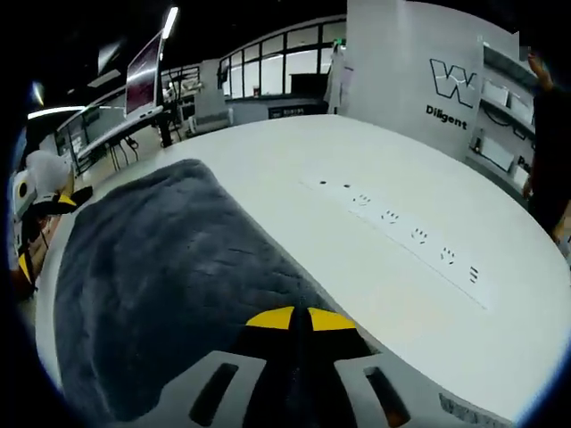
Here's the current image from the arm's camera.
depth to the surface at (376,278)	14.1 cm
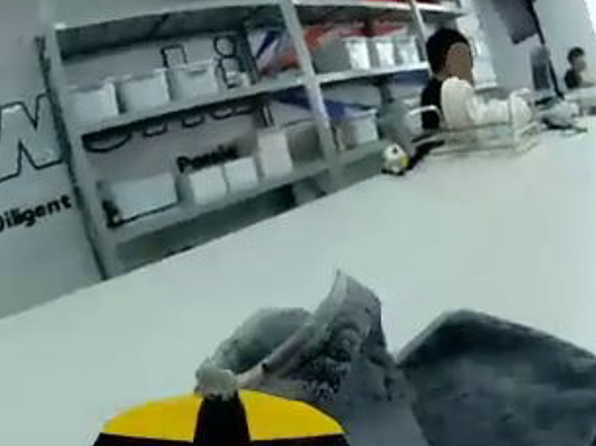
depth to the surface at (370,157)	347.0 cm
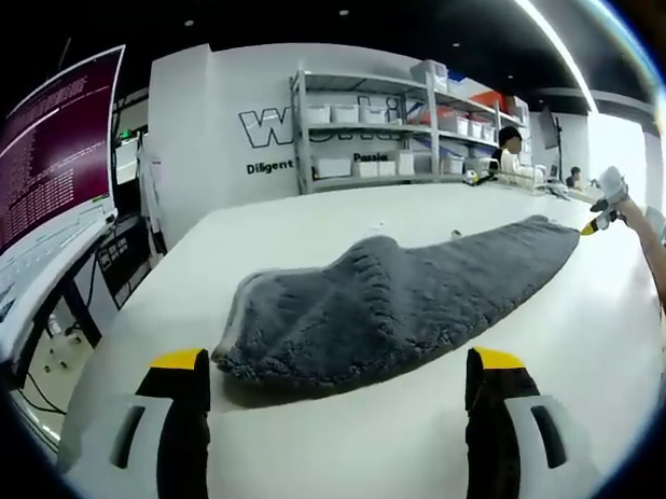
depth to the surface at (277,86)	211.8 cm
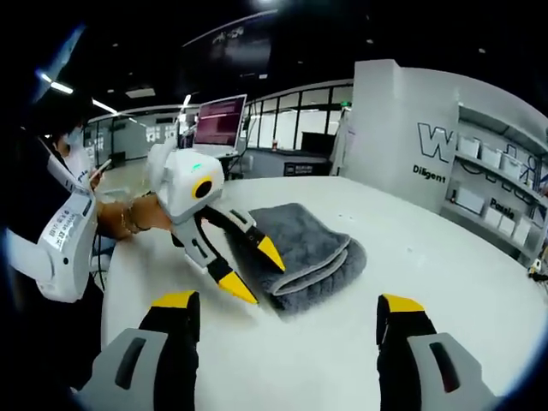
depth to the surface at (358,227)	46.8 cm
